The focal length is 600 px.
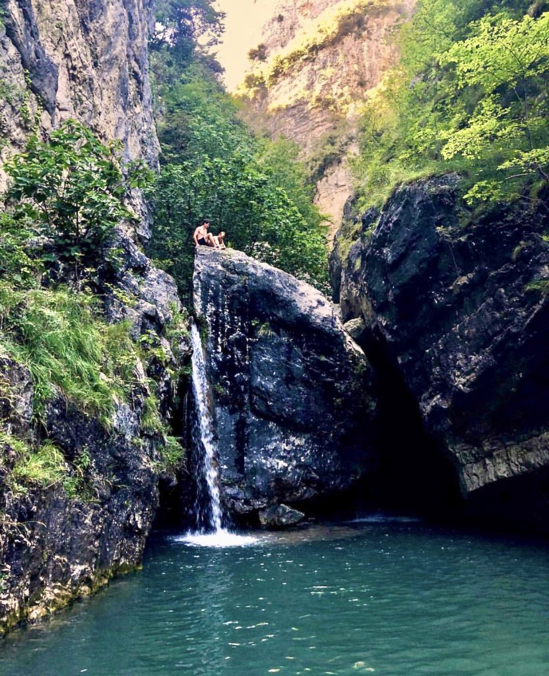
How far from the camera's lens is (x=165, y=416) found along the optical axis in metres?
13.7

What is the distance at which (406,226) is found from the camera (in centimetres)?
1548

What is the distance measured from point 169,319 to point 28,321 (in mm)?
6590

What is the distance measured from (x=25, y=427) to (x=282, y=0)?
1969 inches

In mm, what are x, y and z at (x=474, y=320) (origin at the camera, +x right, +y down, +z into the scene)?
(4746, -416, 14164)

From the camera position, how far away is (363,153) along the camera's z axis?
80.7 feet

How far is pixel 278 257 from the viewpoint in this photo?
76.1 feet

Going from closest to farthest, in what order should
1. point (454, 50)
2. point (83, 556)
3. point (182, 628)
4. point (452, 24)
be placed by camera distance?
point (182, 628)
point (83, 556)
point (454, 50)
point (452, 24)

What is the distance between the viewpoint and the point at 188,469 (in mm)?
15023

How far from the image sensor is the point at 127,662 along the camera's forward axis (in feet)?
19.4

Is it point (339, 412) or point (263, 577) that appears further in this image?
point (339, 412)

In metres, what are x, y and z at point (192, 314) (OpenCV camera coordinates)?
(-2.75, -0.78, 19.92)

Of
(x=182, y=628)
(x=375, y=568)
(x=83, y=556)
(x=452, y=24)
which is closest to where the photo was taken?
(x=182, y=628)

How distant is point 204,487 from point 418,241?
26.9 ft

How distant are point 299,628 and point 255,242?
17.4m

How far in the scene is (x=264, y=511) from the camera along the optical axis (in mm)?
14602

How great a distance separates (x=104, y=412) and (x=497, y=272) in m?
9.50

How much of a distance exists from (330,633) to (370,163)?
18.0m

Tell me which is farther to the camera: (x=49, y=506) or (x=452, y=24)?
(x=452, y=24)

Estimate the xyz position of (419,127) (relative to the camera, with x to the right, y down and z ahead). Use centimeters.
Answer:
(438, -636, 1803)

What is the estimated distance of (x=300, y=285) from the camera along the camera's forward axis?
17016 mm

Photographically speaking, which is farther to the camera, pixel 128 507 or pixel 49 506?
pixel 128 507

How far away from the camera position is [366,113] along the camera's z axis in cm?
2764
